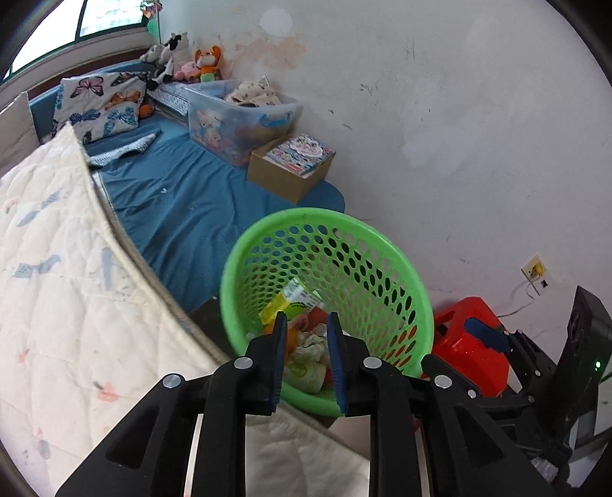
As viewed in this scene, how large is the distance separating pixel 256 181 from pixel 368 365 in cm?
76.0

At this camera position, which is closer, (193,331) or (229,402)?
(229,402)

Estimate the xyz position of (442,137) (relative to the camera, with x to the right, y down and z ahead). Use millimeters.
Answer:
(432, -386, 573)

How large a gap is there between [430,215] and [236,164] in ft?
2.361

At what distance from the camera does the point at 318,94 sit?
2.383ft

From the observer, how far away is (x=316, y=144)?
0.829 m

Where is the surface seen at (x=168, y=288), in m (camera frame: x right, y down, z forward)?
(-0.317, 0.065, 0.478)

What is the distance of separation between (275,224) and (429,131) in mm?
635

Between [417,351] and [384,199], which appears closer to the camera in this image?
[417,351]

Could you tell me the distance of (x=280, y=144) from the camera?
80.7 cm

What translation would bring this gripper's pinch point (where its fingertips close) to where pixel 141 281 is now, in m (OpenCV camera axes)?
(-0.136, -0.017, 0.031)

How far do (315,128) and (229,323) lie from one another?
84.8 centimetres

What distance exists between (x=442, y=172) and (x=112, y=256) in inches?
32.86

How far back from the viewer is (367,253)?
1.175 feet

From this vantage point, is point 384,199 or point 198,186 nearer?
point 198,186

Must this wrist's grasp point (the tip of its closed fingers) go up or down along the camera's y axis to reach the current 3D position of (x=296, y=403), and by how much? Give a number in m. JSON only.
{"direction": "down", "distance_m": 0.087}

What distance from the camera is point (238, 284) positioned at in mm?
240

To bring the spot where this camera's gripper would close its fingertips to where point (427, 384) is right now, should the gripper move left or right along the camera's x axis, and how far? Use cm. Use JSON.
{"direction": "right", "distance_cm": 4.5}

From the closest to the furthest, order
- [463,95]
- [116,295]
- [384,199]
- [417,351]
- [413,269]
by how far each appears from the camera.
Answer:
[116,295]
[417,351]
[413,269]
[463,95]
[384,199]

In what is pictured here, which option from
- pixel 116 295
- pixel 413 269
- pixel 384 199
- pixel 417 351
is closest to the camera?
pixel 116 295

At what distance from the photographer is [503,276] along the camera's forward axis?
65.2 centimetres

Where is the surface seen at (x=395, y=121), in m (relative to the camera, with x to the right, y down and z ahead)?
(0.297, -0.459, 0.637)

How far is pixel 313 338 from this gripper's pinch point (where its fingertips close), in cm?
21.8

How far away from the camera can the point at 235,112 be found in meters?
0.635

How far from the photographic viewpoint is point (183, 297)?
480 mm

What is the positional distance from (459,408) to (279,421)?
4.88 inches

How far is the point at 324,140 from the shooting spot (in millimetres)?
829
